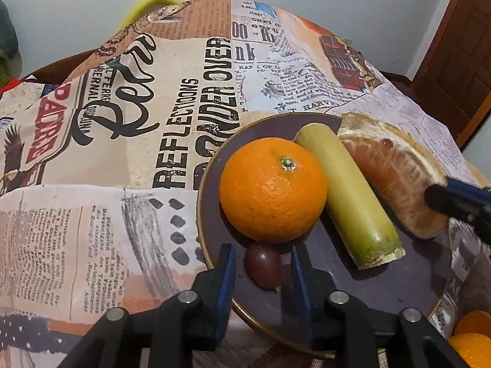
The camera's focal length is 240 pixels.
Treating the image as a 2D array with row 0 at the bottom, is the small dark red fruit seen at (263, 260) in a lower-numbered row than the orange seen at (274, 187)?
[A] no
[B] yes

B

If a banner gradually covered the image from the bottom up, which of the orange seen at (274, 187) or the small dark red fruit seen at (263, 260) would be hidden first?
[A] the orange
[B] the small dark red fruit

B

